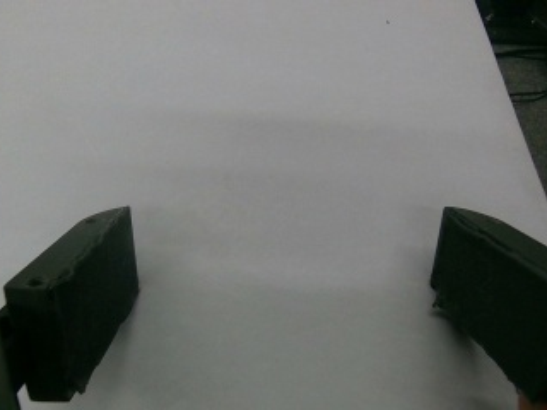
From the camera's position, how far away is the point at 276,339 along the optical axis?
0.317 feet

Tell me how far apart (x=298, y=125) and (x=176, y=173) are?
0.147 feet

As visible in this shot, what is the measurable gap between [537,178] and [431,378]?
7.5 centimetres

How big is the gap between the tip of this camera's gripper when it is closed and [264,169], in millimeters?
20

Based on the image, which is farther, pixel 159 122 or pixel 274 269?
pixel 159 122

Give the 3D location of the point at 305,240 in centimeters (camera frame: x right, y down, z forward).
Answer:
(0.9, 1.0, 11.0)

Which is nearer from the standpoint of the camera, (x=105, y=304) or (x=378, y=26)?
(x=105, y=304)

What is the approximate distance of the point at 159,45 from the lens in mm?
146

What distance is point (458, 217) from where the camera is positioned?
0.272ft

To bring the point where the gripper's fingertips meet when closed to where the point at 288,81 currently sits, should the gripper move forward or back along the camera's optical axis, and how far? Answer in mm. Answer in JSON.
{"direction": "forward", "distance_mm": 27}

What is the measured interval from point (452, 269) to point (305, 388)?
0.045m

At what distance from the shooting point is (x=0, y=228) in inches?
4.18

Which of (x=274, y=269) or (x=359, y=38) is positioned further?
(x=359, y=38)

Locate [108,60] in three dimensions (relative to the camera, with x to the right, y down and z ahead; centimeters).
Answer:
(-6.4, -5.6, 14.1)

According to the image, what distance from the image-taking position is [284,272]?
10.5 centimetres

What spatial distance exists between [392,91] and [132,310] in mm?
115

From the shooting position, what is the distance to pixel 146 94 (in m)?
0.133

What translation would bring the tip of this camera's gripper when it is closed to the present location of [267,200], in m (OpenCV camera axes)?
(-0.005, -0.008, 0.003)

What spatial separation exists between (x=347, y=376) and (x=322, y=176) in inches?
2.30

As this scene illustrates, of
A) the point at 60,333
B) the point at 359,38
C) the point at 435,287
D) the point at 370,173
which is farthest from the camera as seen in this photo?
the point at 359,38

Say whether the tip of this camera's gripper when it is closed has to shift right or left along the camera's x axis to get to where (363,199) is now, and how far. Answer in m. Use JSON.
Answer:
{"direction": "right", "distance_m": 0.025}

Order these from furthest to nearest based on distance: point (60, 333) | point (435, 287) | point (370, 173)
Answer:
point (370, 173) > point (435, 287) > point (60, 333)

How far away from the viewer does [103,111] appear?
12.9cm

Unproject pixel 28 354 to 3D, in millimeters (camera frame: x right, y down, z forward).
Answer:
(-40, 25, 59)

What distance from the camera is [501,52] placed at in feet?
4.061

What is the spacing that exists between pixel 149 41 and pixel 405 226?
0.392 feet

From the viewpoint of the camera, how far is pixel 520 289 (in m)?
0.067
